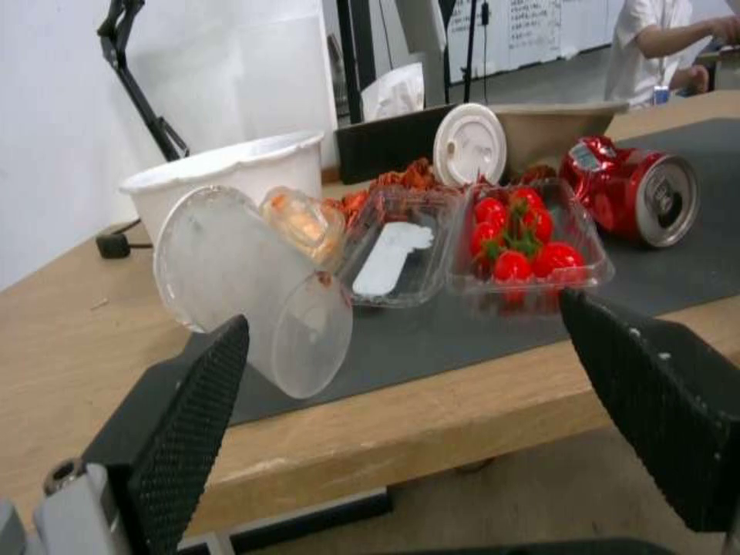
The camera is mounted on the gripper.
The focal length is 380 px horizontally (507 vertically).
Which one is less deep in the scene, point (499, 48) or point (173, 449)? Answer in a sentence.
Looking at point (499, 48) and point (173, 449), the camera sits closer to point (173, 449).

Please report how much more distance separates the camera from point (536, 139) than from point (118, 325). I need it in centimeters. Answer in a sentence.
The depth gap between point (118, 325) and the farther point (536, 139) is 7.5cm.

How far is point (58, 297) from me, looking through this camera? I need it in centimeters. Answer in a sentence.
The estimated depth of point (58, 297) from the camera is 45.0cm.

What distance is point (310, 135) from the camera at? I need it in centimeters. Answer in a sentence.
The distance between the camera and point (310, 135) comes out to 49.3cm.

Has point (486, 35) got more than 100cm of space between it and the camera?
yes

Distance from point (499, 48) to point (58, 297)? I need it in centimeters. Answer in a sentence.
Measured point to point, point (58, 297) and point (499, 48) are 263.1cm apart.

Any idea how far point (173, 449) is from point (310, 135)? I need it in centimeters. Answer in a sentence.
The direct distance between point (173, 449) and point (310, 135) works out to 45.2cm.

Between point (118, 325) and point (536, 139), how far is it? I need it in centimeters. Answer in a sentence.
A straight line from point (536, 139) to point (118, 325) would be 47.2cm long.

